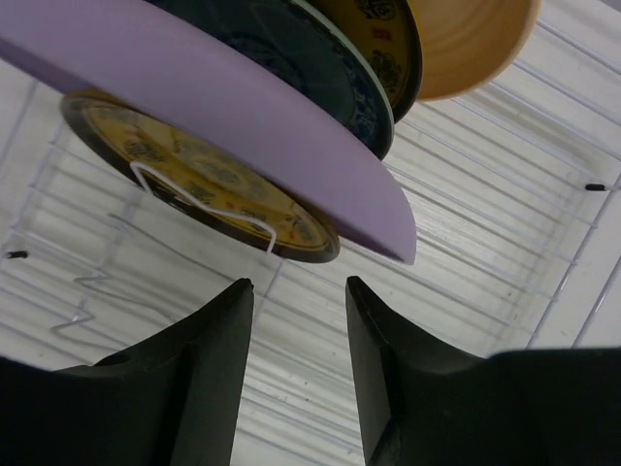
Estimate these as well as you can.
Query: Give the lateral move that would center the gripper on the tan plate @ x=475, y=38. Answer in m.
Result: right 0.073
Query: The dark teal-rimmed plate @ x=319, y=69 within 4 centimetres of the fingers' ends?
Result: nope
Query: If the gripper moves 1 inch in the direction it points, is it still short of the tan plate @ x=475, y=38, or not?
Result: yep
